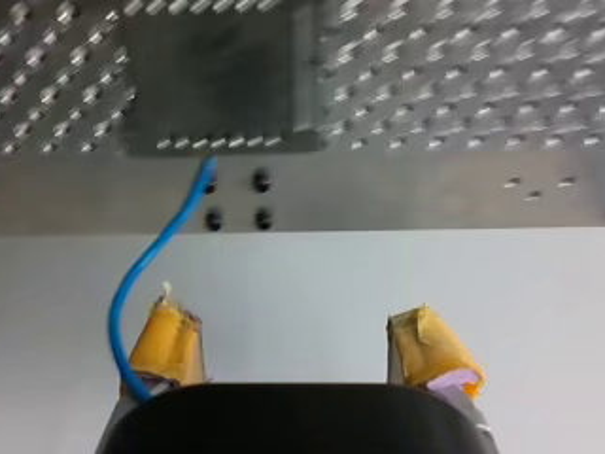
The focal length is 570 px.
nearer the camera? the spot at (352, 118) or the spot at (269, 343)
spot at (352, 118)
